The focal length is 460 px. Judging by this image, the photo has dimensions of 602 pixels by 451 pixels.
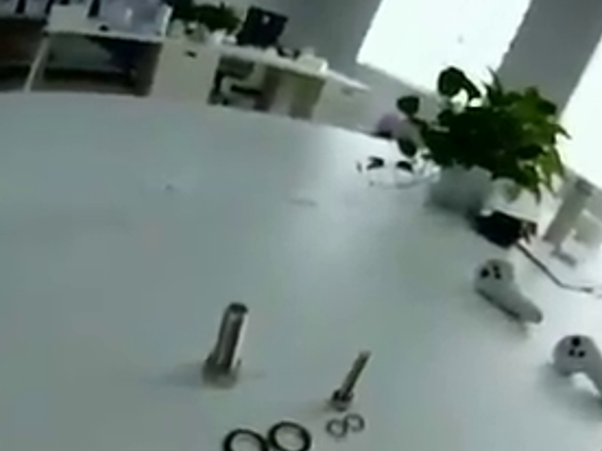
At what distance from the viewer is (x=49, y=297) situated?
1.261ft

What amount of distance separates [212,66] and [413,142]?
247.1cm

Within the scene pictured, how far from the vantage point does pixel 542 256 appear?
1037mm

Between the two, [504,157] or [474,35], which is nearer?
[504,157]

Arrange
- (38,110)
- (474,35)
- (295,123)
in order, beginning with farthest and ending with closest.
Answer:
(474,35), (295,123), (38,110)

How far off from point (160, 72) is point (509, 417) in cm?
310.7

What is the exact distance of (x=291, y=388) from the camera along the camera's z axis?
375 mm

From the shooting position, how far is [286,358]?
41.0 centimetres

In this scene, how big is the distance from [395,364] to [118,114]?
81.8 cm

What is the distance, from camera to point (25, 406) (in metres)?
0.274

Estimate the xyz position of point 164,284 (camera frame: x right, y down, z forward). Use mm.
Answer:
(-140, 55, 458)

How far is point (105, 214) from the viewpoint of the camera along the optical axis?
0.549m

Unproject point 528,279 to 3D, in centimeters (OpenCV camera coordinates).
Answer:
(45.5, 9.3, 84.6)

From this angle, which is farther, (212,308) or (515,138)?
(515,138)

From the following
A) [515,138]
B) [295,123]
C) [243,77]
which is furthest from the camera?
[243,77]

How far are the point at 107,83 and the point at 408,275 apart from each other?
5151 mm

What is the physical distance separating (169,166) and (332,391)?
1.658 feet

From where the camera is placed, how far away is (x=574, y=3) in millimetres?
2408

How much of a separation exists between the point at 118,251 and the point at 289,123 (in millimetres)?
901

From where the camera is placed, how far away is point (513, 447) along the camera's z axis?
38.3 centimetres

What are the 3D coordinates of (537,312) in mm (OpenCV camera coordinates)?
(358, 119, 628)

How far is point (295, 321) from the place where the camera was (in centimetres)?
46.7

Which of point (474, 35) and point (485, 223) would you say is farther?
point (474, 35)
